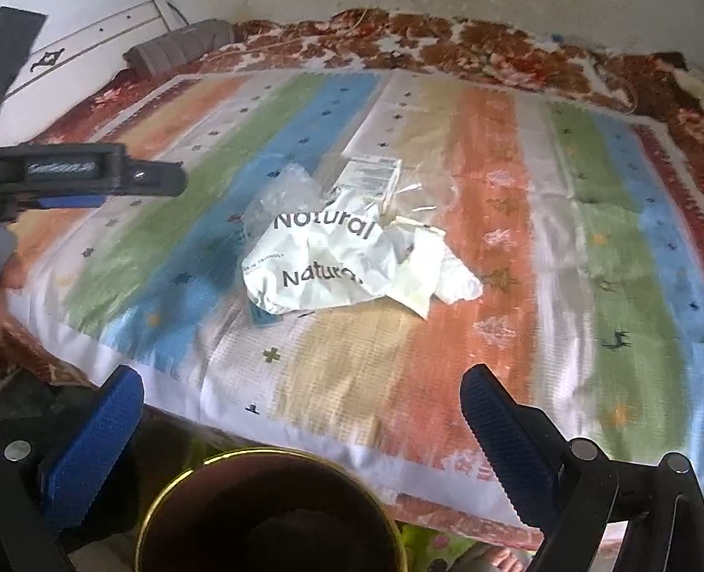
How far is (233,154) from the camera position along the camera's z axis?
624 mm

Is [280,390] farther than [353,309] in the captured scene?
No

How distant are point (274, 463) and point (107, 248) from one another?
0.37 m

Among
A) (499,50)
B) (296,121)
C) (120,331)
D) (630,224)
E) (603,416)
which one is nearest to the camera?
(603,416)

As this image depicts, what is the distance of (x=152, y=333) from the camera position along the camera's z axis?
37.4 centimetres

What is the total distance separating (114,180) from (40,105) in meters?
1.22

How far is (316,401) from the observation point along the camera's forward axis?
1.072 feet

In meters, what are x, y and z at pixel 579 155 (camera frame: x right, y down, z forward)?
(0.413, -0.221, 0.589)

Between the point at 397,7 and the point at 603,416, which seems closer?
the point at 603,416

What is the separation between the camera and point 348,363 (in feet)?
1.13

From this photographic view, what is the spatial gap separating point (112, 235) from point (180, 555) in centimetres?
43.7

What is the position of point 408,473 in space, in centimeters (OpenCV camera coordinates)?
(5.1, 15.9, 30.7)

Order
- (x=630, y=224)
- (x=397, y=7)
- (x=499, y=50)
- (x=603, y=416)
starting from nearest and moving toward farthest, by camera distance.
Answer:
1. (x=603, y=416)
2. (x=630, y=224)
3. (x=499, y=50)
4. (x=397, y=7)

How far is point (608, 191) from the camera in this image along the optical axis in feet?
1.70

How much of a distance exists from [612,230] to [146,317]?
0.60m

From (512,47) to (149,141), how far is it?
988 mm

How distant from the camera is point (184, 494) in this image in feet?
1.08

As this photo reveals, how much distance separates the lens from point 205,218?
1.660 ft

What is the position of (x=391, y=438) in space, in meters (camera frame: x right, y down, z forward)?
(0.035, 0.126, 0.309)

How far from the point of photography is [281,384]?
33.6cm

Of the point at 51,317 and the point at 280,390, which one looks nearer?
the point at 280,390

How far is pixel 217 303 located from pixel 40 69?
45.98 inches

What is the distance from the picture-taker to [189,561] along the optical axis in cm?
33.8
